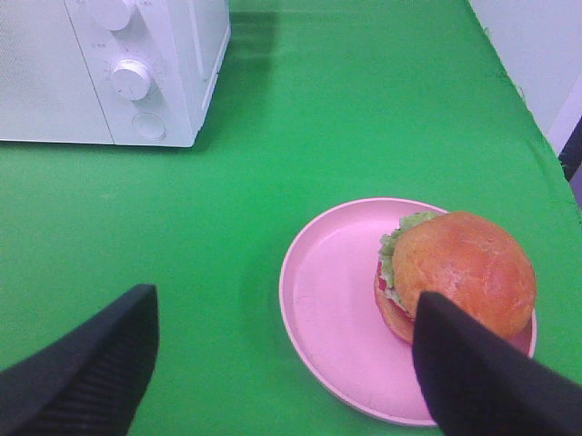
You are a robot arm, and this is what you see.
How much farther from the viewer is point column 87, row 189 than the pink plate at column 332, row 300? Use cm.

10.5

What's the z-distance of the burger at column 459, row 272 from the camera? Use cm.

31.2

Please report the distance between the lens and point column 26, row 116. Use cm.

50.8

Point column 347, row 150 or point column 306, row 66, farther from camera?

point column 306, row 66

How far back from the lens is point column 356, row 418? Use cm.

33.3

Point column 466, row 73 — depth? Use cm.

65.5

